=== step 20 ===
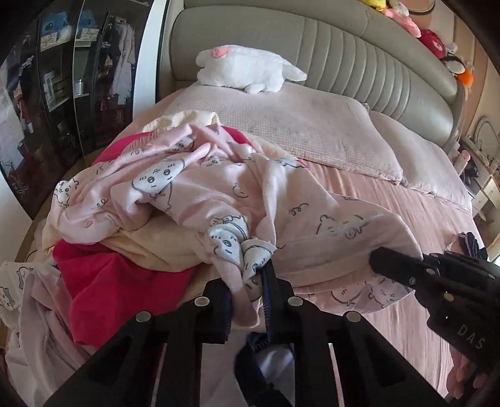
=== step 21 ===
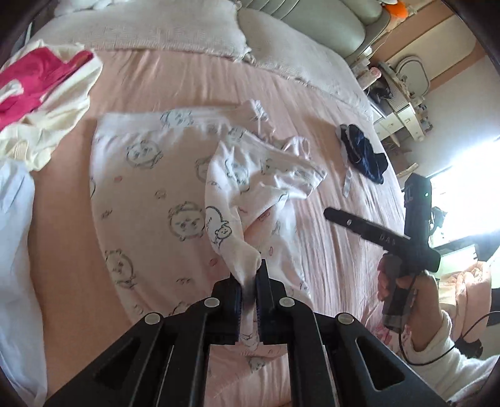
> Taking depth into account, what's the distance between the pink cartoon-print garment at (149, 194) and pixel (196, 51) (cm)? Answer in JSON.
{"value_cm": 35.2}
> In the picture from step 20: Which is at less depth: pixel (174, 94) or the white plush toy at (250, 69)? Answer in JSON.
{"value": "white plush toy at (250, 69)"}
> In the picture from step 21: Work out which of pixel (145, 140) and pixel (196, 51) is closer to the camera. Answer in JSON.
{"value": "pixel (145, 140)"}
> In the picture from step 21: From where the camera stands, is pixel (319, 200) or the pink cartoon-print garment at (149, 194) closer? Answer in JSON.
{"value": "pink cartoon-print garment at (149, 194)"}
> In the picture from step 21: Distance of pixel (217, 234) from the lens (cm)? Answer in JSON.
{"value_cm": 12.1}
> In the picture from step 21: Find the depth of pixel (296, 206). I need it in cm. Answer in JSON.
{"value_cm": 29.3}
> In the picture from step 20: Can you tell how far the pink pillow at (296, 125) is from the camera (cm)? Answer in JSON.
{"value_cm": 39.5}
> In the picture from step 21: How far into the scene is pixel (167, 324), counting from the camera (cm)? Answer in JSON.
{"value_cm": 6.2}
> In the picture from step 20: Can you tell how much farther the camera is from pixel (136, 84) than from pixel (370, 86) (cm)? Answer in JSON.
{"value_cm": 46.4}
